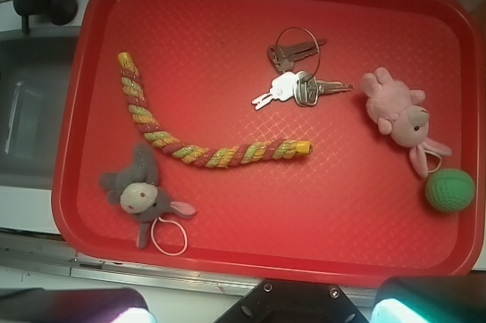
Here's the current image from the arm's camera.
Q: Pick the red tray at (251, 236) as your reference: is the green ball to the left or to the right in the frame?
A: Right
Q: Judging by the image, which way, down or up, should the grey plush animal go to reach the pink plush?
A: Up
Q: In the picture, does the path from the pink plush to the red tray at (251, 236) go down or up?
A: Down
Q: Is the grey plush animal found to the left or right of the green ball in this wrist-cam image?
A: Left
